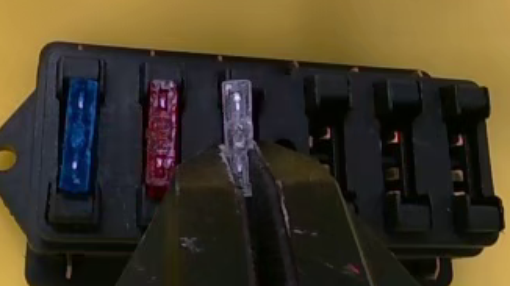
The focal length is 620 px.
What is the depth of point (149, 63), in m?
0.12
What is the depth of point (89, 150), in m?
0.11
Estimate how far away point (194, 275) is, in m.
0.06
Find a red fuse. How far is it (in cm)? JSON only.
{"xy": [161, 121], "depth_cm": 11.4}
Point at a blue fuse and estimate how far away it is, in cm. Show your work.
Location: (82, 96)
Endpoints: (74, 194), (85, 78)
Span in the image = √((85 − 74)² + (194 − 78)²) = 117 px
Actual span ≈ 2.1 cm
Distance from the camera = focal length × actual span ÷ span in the image = 620 × 2.1 ÷ 117 = 11.1 cm
